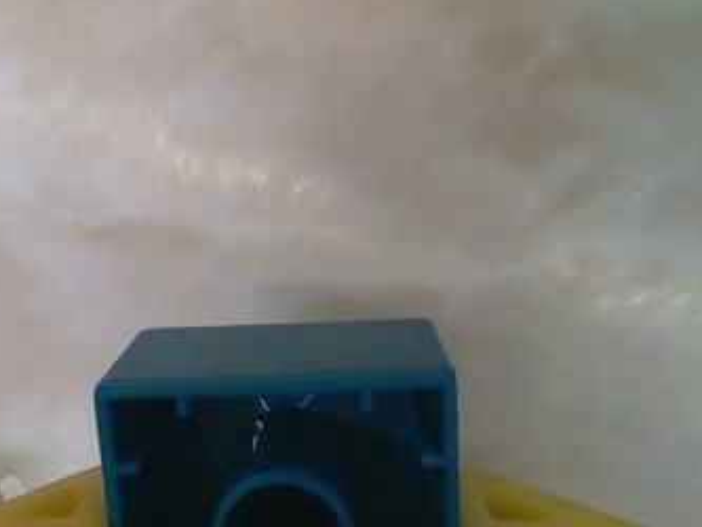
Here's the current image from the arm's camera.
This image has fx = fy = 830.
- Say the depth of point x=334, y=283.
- 12.4 centimetres
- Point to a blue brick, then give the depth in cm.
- x=279, y=447, 8.1 centimetres
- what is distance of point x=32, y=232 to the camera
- 12.7 centimetres
